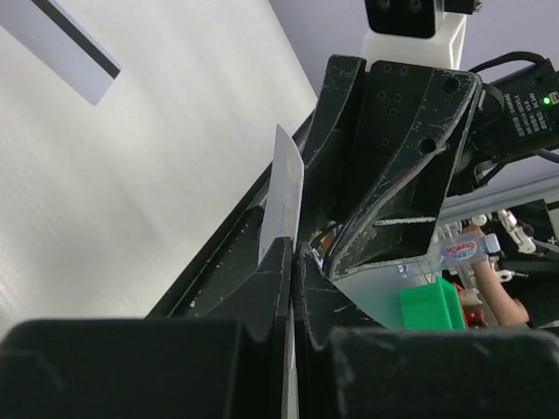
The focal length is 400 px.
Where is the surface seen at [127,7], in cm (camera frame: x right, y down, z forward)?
(-13.4, -17.8, 34.5)

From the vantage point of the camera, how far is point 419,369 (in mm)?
31

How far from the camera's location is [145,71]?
1.121 ft

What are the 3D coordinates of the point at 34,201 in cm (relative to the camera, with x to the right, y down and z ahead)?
(-14.3, -0.4, 23.3)

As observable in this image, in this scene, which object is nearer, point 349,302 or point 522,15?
point 349,302

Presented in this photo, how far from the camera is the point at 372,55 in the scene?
0.759 feet

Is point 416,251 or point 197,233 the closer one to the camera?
point 416,251

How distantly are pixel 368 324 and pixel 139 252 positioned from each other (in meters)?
0.236

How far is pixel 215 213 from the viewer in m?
0.367

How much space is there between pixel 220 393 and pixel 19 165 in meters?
0.250

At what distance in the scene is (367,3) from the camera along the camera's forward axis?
21.8cm

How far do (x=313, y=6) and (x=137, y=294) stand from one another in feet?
1.902

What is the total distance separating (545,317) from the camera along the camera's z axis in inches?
44.99

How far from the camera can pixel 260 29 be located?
0.570 m

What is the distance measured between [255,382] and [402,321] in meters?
0.689

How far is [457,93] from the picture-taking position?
19.0 cm

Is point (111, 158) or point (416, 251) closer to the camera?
point (416, 251)

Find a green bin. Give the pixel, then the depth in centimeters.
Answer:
(431, 308), 65.7 centimeters
